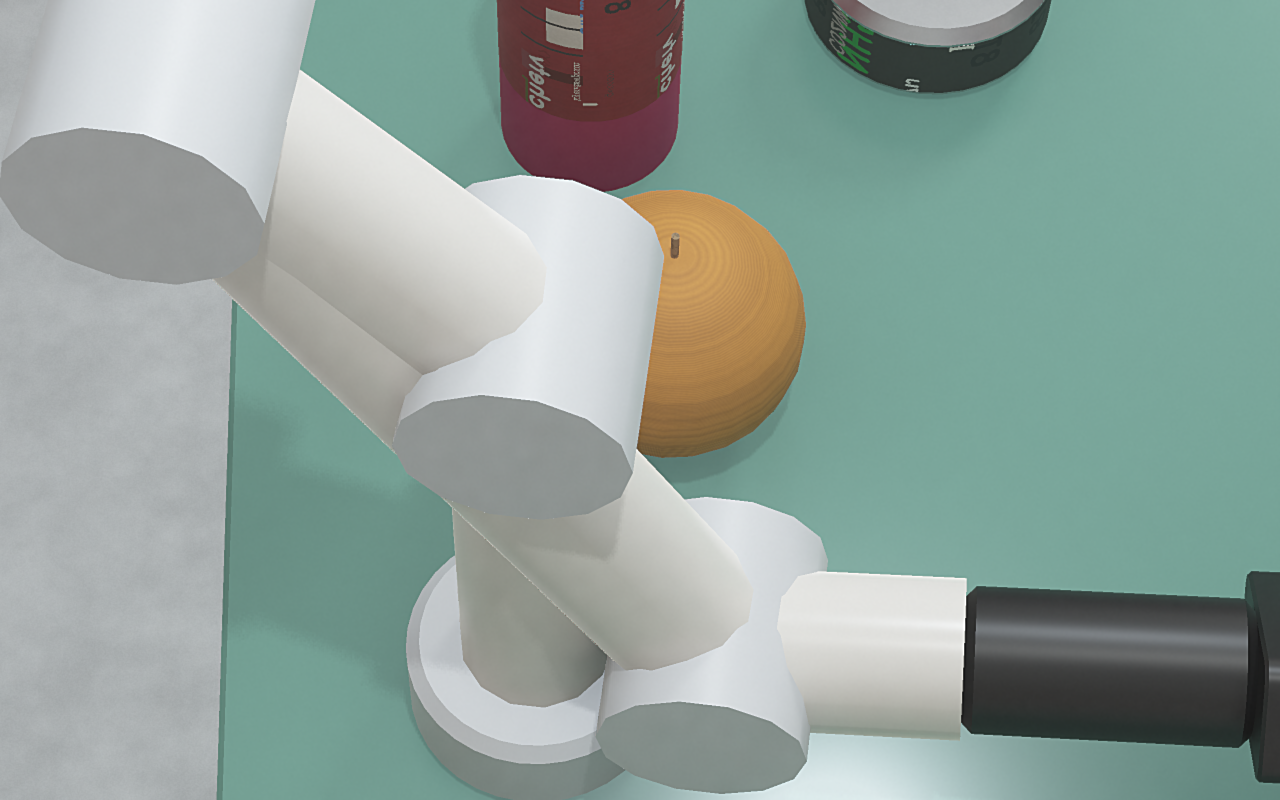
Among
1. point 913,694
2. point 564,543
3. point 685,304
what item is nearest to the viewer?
point 564,543

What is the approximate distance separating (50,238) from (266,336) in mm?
305

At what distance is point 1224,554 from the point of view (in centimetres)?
94.4

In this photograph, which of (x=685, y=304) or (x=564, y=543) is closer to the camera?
(x=564, y=543)

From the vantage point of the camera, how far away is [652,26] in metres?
0.945

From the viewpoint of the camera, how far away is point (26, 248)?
181.2cm

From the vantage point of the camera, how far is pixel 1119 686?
821 mm

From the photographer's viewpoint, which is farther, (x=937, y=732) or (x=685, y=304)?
(x=685, y=304)

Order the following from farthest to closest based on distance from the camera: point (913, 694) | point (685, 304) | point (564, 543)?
point (685, 304)
point (913, 694)
point (564, 543)

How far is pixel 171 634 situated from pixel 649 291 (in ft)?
3.220

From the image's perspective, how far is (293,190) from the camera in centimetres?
67.6

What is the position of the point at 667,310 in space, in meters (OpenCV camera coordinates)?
(0.008, -0.027, 0.898)

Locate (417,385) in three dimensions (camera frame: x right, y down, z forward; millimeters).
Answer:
(-53, -3, 724)

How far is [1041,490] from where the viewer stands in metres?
0.954

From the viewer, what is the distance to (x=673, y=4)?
948 mm

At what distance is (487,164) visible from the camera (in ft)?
3.330

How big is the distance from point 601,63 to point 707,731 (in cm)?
23.3

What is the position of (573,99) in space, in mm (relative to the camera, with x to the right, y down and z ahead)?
(-21, -96, 966)

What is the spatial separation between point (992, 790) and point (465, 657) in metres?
0.163

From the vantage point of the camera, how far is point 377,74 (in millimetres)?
1033

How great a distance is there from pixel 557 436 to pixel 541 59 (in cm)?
26.1
